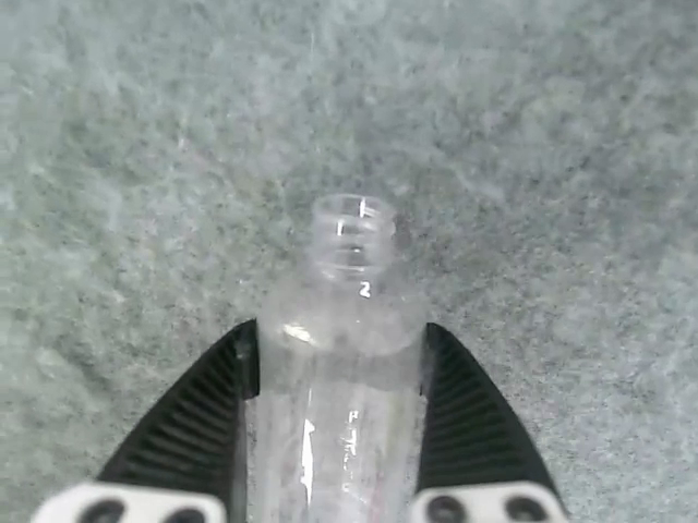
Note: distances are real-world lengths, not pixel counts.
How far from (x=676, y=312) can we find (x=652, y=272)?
0.016 meters

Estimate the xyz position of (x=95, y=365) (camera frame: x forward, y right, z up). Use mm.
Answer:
(155, -82, -32)

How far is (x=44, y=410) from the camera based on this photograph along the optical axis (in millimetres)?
164

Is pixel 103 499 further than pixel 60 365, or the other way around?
pixel 60 365

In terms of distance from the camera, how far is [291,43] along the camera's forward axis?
0.374 ft

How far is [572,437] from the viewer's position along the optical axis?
0.161 metres

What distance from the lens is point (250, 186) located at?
0.129 meters

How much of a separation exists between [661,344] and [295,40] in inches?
5.20

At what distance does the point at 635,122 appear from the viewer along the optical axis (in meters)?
0.119

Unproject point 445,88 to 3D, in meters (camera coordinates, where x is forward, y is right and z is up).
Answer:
(0.117, 0.021, 0.041)

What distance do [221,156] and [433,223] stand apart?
0.189 ft

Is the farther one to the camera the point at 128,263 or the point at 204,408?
the point at 128,263

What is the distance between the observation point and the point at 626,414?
156mm

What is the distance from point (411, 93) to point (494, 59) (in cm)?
2.0

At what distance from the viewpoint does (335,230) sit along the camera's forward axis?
127 mm

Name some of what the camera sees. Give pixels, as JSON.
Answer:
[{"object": "clear bottle", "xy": [351, 263]}]

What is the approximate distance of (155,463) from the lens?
0.084 meters

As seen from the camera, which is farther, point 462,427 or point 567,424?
point 567,424
